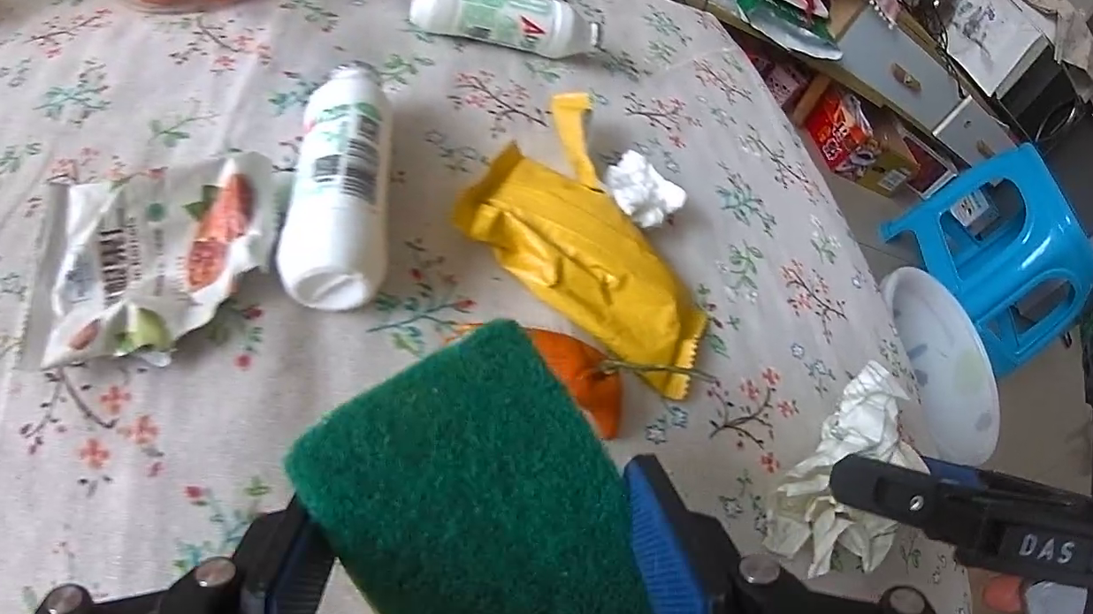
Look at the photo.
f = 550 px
If this photo were mirrored horizontally, would the torn snack pouch @ [142, 253] appear to the left or right of the green scouring sponge @ [462, 489]?

right

Is a right pan the correct fix for the torn snack pouch @ [142, 253] being off-centre?

no

A laser rangefinder at the camera fires one pulse that strikes both the torn snack pouch @ [142, 253] and the green scouring sponge @ [462, 489]. Does the reflection off the torn snack pouch @ [142, 253] come back earlier?

no

